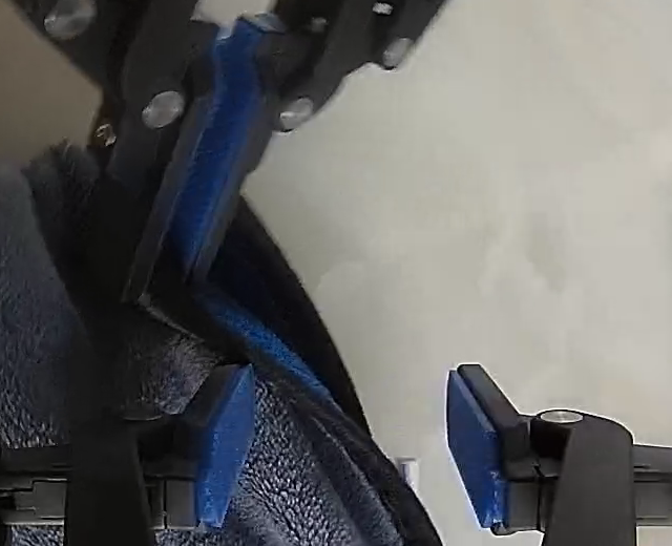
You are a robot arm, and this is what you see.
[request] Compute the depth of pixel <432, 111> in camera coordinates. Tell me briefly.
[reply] In camera coordinates, pixel <432, 111> has a depth of 0.281 meters.
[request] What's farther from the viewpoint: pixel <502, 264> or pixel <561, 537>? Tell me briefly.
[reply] Comparing how far pixel <502, 264> and pixel <561, 537> are from the camera, the farther is pixel <502, 264>.
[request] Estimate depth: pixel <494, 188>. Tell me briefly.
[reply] The distance between the lens and pixel <494, 188> is 0.297 meters.
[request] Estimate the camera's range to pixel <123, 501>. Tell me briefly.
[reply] Seen from the camera, pixel <123, 501> lies at a depth of 0.077 meters.
